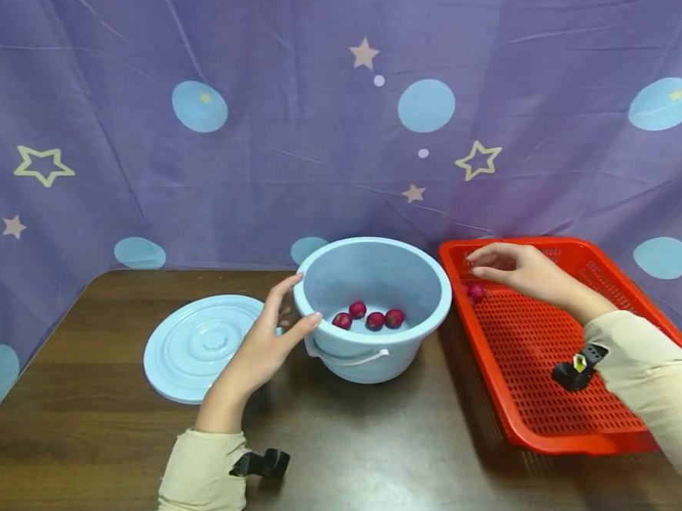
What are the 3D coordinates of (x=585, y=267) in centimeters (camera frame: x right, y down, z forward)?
(39.9, 2.2, 59.2)

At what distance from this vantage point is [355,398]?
0.50 m

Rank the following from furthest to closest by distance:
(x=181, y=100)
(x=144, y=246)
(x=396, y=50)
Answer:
1. (x=144, y=246)
2. (x=181, y=100)
3. (x=396, y=50)

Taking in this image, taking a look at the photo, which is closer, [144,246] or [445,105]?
[445,105]

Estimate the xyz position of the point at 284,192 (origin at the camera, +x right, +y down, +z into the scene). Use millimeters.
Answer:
(-90, -112, 587)

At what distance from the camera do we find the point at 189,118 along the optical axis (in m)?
0.50

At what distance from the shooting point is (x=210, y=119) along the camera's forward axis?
501 mm

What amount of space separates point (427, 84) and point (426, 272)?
264mm

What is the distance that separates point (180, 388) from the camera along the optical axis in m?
0.51

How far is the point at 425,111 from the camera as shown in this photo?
473 millimetres

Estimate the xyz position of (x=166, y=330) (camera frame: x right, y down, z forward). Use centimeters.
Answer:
(-25.8, 12.4, 55.3)

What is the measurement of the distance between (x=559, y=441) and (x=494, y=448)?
119 millimetres

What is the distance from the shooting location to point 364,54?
44.1 centimetres

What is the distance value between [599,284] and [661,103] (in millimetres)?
296

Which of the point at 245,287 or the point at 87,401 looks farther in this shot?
the point at 245,287

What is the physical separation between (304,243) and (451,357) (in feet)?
1.04

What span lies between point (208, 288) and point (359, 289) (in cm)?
28.0

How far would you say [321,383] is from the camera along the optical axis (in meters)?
0.52

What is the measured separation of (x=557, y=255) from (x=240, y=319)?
538mm

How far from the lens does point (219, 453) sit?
340mm

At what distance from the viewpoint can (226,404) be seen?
14.39 inches

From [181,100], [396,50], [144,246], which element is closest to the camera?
[396,50]
